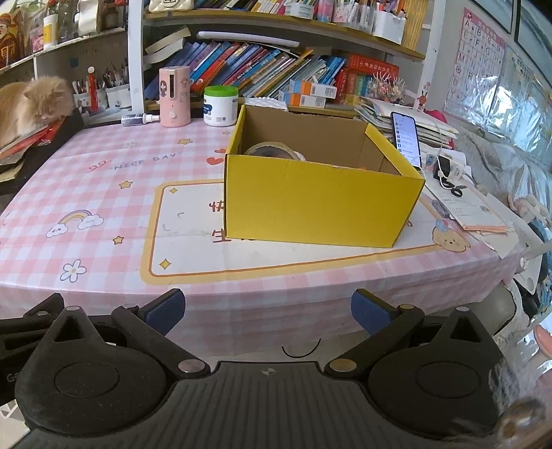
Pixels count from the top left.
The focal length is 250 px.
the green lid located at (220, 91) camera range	58.0 centimeters
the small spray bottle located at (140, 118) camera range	62.5 centimeters
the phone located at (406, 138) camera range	56.3 centimeters
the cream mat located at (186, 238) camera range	32.8 centimeters
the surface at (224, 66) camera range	67.8 centimeters
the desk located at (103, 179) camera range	41.7 centimeters
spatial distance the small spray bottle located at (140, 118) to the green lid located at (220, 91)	25.0 centimeters
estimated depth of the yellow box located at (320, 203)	29.6 centimeters
